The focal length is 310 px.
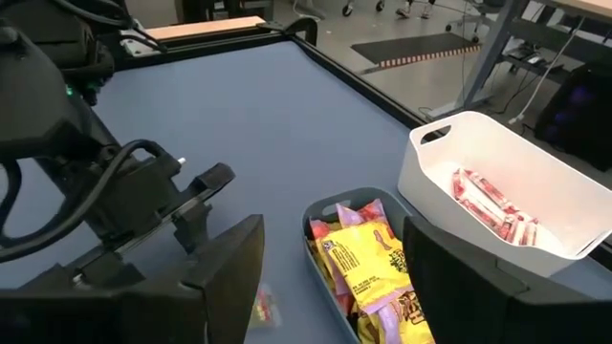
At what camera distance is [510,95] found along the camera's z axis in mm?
2311

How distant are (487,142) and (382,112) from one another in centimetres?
18.0

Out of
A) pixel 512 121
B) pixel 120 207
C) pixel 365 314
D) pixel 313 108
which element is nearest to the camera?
pixel 120 207

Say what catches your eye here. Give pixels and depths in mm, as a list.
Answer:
- teal container (368,268): 261 mm

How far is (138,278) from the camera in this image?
23.6cm

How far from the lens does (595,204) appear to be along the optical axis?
32.1cm

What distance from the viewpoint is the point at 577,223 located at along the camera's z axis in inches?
13.20

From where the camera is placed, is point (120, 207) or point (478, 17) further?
point (478, 17)

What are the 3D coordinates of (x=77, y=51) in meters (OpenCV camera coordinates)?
(-0.174, -0.093, 0.232)

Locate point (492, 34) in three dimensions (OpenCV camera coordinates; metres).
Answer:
(1.244, -0.937, 2.073)

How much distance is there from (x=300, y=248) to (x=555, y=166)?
30.1 centimetres

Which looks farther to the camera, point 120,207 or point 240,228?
point 120,207

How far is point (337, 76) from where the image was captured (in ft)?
1.999

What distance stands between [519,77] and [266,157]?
9.324ft

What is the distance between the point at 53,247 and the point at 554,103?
247.3 centimetres

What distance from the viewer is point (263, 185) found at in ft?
1.261

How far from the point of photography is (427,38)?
3190mm

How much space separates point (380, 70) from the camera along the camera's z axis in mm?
2543
